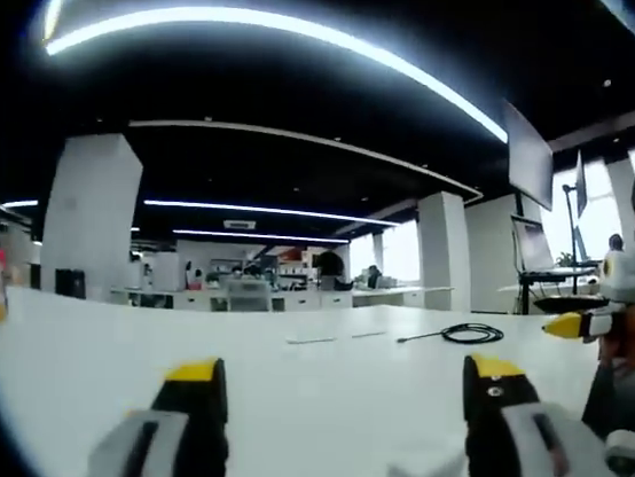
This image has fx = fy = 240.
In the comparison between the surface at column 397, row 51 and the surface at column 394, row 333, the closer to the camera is the surface at column 394, row 333.
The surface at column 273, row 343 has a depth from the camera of 0.50 m.
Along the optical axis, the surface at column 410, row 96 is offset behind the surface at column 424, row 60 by 0.69 m.
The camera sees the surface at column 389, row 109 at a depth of 2.56 m.
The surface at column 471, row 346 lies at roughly 0.35 m from the camera.
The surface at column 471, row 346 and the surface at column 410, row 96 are 2.81 m apart.
